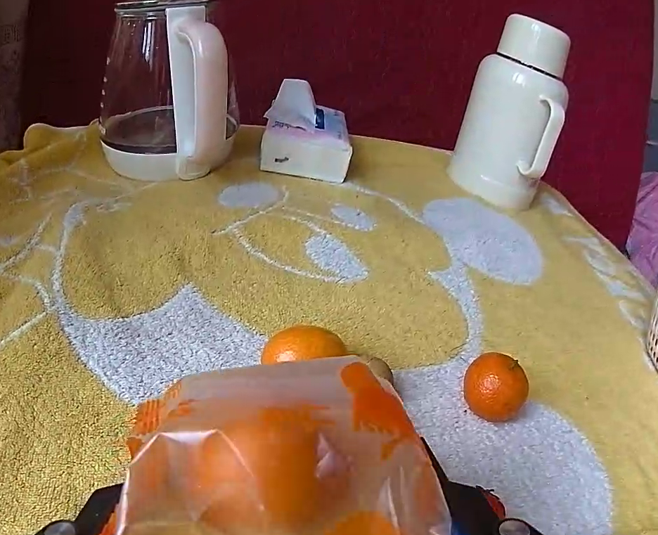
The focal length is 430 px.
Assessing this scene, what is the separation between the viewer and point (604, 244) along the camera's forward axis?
51.2 cm

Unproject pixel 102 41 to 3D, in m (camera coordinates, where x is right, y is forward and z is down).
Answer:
(-0.498, 0.809, -0.551)

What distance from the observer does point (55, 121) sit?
34.09 inches

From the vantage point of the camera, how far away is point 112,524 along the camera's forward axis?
64mm

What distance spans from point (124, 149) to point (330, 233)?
0.734 feet

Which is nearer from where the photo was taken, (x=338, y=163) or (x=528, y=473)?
(x=528, y=473)

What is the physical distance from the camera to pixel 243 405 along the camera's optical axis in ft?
0.267

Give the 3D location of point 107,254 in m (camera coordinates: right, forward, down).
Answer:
(-0.160, 0.287, -0.014)

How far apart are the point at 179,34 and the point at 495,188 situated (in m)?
0.392

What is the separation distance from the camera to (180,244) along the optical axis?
0.309 meters

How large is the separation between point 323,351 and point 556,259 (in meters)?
0.332

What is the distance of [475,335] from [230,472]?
25.6 cm

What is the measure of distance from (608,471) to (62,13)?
1.211 meters

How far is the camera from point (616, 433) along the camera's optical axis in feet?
0.784

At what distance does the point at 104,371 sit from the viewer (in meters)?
0.208

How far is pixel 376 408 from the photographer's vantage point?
3.40 inches

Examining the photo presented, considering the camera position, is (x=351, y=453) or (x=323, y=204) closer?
(x=351, y=453)

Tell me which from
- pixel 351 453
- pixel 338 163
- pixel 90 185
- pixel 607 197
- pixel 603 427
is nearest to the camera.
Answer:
pixel 351 453

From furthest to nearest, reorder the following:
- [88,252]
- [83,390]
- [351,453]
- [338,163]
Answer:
1. [338,163]
2. [88,252]
3. [83,390]
4. [351,453]

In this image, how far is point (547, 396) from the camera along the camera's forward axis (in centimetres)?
25.7

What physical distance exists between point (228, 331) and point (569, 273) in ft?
1.151

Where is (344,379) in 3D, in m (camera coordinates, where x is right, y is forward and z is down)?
(0.004, 0.094, 0.025)
